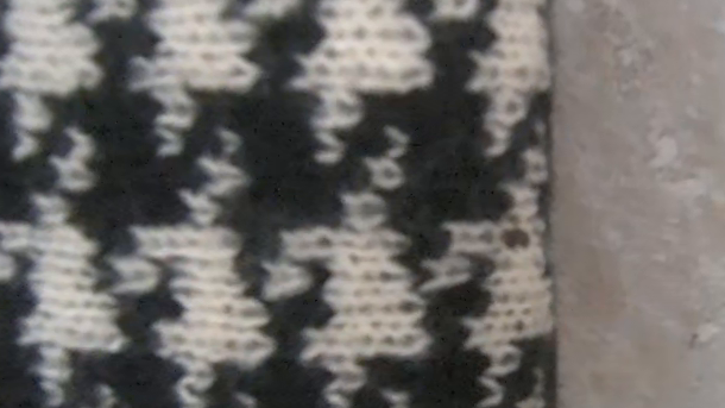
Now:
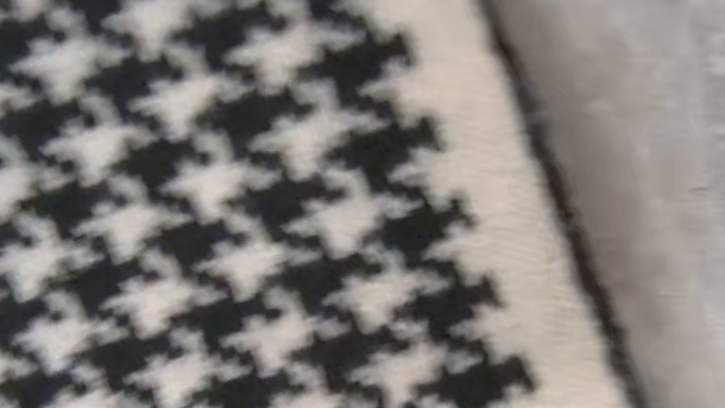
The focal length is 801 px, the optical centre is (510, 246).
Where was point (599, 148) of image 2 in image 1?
out of view
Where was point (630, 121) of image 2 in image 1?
out of view
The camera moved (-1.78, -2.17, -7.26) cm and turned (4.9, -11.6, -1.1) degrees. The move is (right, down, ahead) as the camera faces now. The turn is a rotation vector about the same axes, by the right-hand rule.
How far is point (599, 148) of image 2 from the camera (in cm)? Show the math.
In image 1: out of view, so can't triangulate
Estimated depth ~ 19.2 cm
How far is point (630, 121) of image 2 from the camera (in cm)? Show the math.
In image 1: out of view, so can't triangulate
Estimated depth ~ 19.1 cm
